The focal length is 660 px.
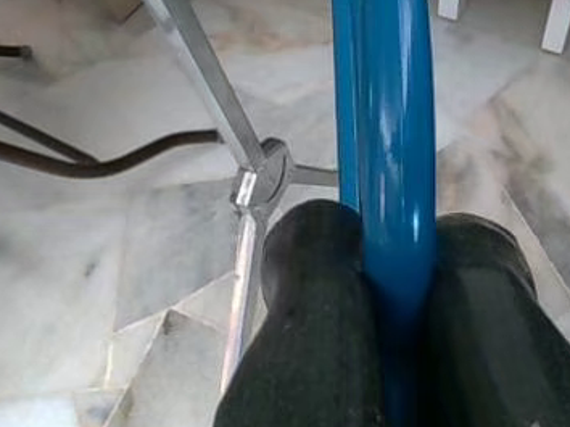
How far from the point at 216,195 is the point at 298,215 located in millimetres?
902

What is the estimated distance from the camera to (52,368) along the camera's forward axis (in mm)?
877

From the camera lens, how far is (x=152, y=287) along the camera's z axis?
91.7 cm

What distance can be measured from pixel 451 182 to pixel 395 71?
2.920ft

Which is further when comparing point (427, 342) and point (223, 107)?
point (223, 107)

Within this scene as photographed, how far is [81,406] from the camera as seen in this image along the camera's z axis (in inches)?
33.12

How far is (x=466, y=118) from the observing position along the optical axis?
0.990 meters

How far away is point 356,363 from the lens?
2.47 inches

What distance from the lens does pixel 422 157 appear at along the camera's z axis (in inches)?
2.89

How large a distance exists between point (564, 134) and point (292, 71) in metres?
0.449

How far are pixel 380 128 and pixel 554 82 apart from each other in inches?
40.82

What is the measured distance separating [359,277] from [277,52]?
1093mm

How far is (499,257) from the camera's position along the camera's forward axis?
0.077 meters

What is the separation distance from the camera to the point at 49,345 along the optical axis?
0.895m

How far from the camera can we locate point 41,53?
121.4cm

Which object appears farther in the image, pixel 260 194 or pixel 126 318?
pixel 126 318

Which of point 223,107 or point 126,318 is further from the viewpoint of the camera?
point 126,318

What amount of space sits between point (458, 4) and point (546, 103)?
0.231 m

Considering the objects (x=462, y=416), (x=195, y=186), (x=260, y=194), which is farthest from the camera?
(x=195, y=186)

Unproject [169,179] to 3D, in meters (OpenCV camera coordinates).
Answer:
(-0.174, -0.051, 1.013)

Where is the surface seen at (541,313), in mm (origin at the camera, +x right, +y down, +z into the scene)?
(27, 11, 68)

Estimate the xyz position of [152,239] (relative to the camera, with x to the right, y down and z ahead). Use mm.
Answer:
(-189, 37, 959)

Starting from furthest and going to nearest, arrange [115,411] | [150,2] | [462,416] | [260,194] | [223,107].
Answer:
[115,411] → [260,194] → [223,107] → [150,2] → [462,416]
